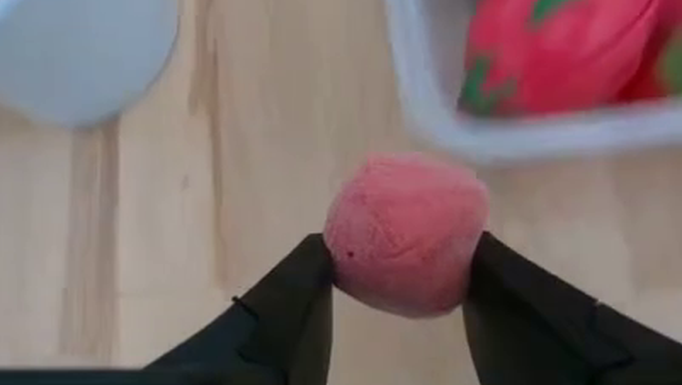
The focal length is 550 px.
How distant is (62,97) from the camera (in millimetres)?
217

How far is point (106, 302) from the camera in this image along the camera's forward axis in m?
0.22

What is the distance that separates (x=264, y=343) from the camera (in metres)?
0.07

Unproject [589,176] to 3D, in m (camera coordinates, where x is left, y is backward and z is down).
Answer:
(-0.082, -0.182, -0.005)

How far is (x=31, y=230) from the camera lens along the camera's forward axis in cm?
24.2

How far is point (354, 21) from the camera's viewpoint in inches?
8.60

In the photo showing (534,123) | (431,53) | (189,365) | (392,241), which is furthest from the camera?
(431,53)

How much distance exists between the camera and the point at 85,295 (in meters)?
0.23

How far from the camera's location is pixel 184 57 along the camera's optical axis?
0.781 feet

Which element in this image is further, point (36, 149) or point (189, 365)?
point (36, 149)

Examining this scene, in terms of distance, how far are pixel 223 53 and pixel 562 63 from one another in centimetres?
14.1

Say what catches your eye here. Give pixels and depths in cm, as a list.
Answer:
- small pink round fruit (407,230): 9.3 cm

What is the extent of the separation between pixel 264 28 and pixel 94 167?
0.10 metres

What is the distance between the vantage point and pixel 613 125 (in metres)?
0.13

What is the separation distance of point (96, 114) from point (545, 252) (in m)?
0.19

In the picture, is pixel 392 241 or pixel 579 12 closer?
pixel 392 241

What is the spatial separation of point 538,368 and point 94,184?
213mm

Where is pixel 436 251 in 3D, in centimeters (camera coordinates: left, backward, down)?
(-1.6, -9.2, 1.0)
